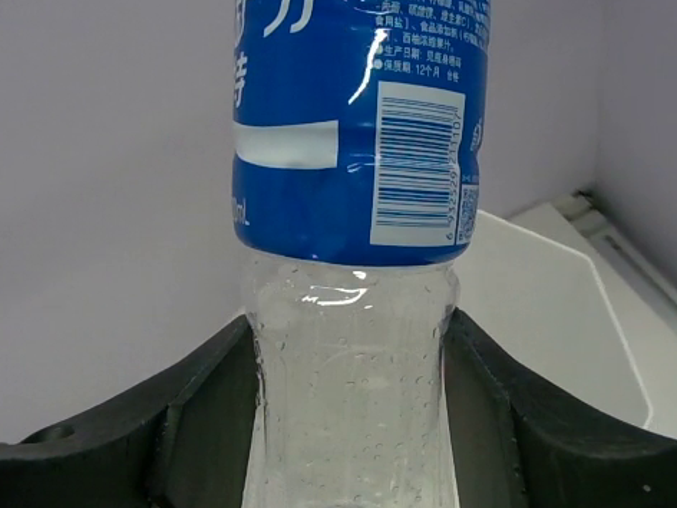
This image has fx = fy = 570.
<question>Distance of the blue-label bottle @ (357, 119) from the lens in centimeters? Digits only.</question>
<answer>10.4</answer>
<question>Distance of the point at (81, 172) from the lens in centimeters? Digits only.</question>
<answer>46.4</answer>
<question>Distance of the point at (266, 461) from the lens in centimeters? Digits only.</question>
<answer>12.9</answer>
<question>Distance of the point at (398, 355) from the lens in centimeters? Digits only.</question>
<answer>12.6</answer>
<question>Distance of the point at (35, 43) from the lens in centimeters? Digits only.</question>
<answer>39.4</answer>
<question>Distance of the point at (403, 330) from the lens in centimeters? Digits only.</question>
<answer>12.6</answer>
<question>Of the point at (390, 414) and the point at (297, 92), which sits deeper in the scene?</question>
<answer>point at (390, 414)</answer>
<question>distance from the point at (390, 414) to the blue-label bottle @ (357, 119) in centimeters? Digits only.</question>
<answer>6.5</answer>
